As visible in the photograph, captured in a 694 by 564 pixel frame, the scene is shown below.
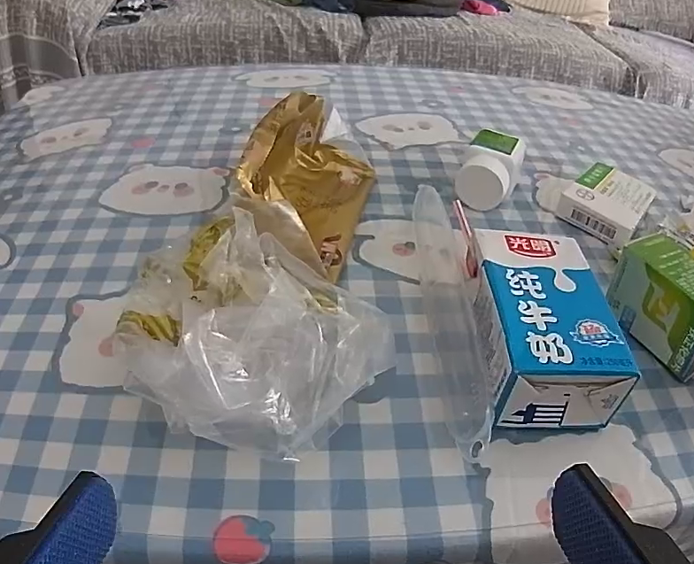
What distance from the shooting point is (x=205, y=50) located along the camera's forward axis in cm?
108.3

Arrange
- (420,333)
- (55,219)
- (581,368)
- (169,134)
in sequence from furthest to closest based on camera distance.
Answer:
1. (169,134)
2. (55,219)
3. (420,333)
4. (581,368)

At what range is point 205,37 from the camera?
1.07m

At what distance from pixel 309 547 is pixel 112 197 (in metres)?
0.31

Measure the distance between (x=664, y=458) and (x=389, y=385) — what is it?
0.489 feet

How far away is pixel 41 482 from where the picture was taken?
20.5 cm

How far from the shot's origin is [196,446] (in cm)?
22.9

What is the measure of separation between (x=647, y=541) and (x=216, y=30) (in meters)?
1.20

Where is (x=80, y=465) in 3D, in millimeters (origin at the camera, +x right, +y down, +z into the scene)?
(-120, 81, 215)

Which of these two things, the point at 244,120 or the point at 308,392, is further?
the point at 244,120

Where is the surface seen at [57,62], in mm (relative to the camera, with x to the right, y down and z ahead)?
(-645, -510, 1037)

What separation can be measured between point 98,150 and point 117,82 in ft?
0.70

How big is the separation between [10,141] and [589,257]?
1.835 feet

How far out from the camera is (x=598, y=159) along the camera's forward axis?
50.1 centimetres

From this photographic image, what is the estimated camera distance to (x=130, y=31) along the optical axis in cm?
104.9

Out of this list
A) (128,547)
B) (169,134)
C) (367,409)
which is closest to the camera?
(128,547)

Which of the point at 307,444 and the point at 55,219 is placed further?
the point at 55,219

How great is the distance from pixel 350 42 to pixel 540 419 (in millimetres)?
1039

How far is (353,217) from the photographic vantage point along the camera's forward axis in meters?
0.36

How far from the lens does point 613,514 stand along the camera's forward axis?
0.275 feet

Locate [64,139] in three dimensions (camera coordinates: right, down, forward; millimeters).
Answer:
(-279, -148, 480)

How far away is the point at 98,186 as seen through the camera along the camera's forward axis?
1.331 ft

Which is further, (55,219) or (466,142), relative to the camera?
(466,142)
